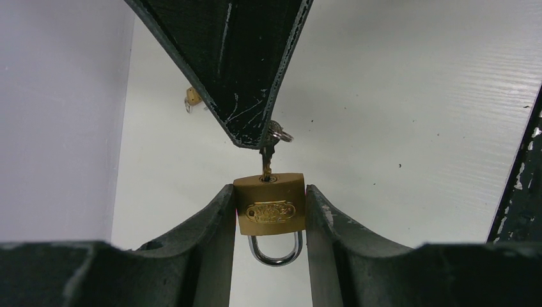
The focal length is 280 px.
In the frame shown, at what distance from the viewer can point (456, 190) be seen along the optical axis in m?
0.279

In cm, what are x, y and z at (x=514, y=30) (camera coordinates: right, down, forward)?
(21.9, -11.3, 25.0)

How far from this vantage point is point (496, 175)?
26.0 centimetres

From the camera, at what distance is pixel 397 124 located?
0.309 metres

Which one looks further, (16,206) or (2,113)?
(16,206)

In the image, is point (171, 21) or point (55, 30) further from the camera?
point (55, 30)

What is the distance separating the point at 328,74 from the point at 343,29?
5.6 cm

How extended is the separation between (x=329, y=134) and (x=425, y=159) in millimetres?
114

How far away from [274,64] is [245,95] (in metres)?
0.016

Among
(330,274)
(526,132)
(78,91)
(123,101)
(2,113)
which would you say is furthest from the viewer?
(123,101)

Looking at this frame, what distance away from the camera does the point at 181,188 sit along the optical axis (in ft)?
1.739

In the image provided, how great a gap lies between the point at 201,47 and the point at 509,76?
29.1 centimetres

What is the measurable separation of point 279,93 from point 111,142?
48.8cm

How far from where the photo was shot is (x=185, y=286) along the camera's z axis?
0.184 ft

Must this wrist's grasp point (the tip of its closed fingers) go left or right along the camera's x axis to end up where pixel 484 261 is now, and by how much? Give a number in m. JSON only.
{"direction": "right", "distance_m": 0.027}

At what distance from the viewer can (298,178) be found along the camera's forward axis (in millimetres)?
139

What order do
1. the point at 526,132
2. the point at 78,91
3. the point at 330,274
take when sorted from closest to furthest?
the point at 330,274
the point at 526,132
the point at 78,91

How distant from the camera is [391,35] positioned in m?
0.310

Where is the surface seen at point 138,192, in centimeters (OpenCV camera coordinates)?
(-30.8, 8.6, 61.9)

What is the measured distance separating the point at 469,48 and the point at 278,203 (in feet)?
0.864

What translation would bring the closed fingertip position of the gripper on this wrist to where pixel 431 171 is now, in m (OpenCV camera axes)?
(0.167, -0.001, 0.142)

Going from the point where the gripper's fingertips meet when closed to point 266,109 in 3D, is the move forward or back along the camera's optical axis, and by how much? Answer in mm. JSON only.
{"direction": "back", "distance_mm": 36}

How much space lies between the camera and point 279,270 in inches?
15.93

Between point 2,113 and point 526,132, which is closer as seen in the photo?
point 526,132

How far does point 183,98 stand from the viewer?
0.521 meters

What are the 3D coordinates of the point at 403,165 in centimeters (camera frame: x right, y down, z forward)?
(14.3, 1.2, 30.7)

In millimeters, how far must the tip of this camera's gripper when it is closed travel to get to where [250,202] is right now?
16
